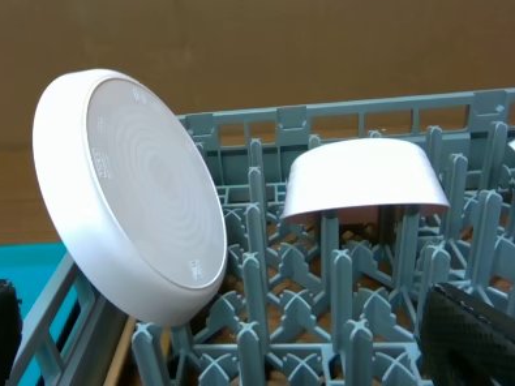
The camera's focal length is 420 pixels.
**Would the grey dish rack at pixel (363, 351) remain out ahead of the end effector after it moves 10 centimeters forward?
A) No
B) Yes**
A

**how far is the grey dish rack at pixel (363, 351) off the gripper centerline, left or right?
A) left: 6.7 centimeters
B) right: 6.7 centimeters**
B

